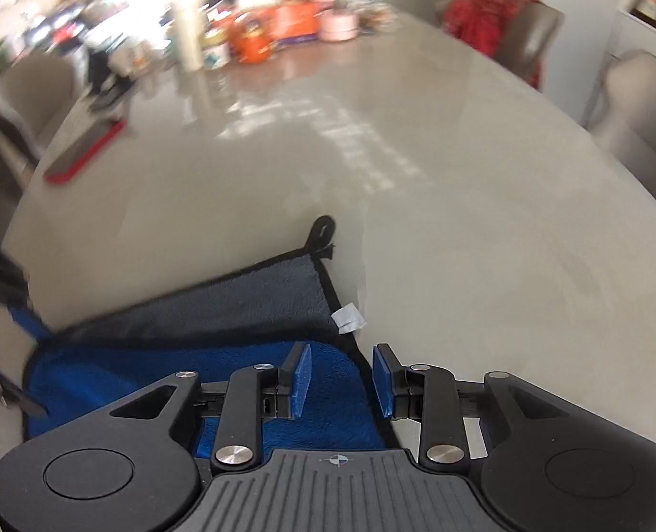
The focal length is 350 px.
Q1. Need depth of the spot at pixel (213, 290) from the camera.
Options: 53.6 cm | 28.1 cm
A1. 28.1 cm

Q2. does the spot at pixel (104, 386) exceed 10 cm in distance from the camera
Options: No | Yes
A2. Yes

Q3. The spot at pixel (494, 135) or the spot at pixel (447, 180): which one is farther away from the camera?
Options: the spot at pixel (447, 180) | the spot at pixel (494, 135)
A3. the spot at pixel (494, 135)

Q4. Estimate the camera's range to the spot at pixel (242, 252).
Options: 31.6 cm | 5.7 cm | 10.1 cm | 17.8 cm
A4. 31.6 cm

Q5. Tell me the distance between the camera and the spot at pixel (266, 93).
Options: 87.7 cm | 50.0 cm
A5. 50.0 cm

Q6. Estimate how far from the lens the spot at pixel (592, 334) is.
Options: 12.5 cm | 25.1 cm | 6.2 cm
A6. 25.1 cm

Q7. Estimate, in the real 3D scene, the distance from the spot at pixel (266, 93) to the spot at pixel (447, 180).
Options: 31.3 cm | 47.7 cm | 20.5 cm
A7. 31.3 cm

